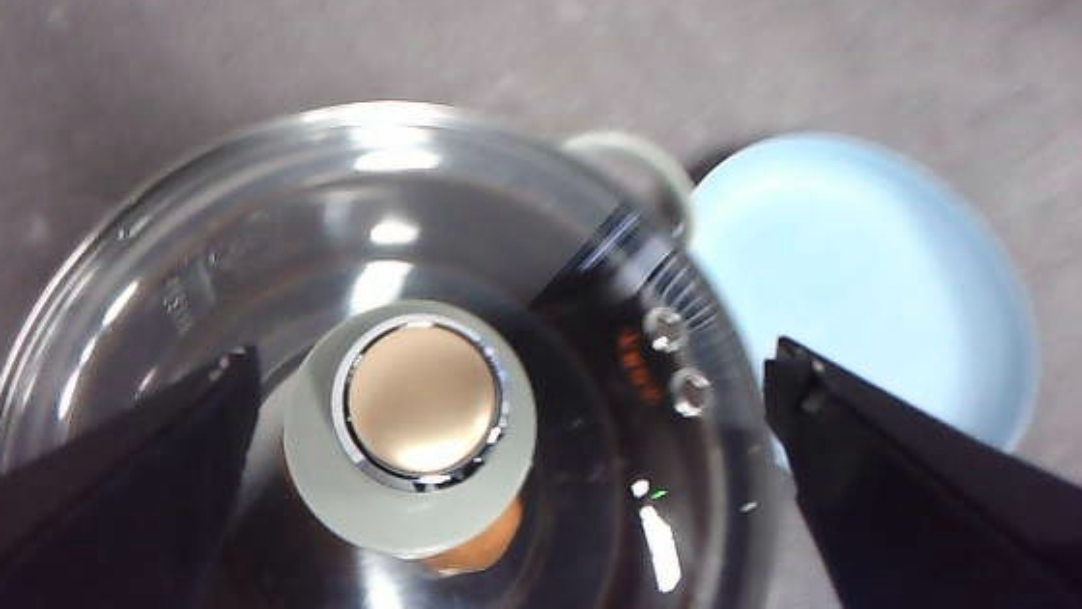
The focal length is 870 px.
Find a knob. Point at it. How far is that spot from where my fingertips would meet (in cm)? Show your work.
Where the fingertips would meet: at (514, 369), depth ≈ 13.3 cm
Knob: at (426, 405), depth ≈ 22.9 cm
Forward = object depth - fingertip depth = 22.9 - 13.3 = 9.6 cm
Right of the fingertips ≈ -2.3 cm
Down from the fingertips ≈ 2.9 cm
Total distance = sqrt(forward^2 + right^2 + down^2) = sqrt(9.6^2 + (-2.3)^2 + 2.9^2) = 10.3 cm
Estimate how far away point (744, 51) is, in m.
0.55
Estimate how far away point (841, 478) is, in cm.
10.9
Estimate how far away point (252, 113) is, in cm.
46.7
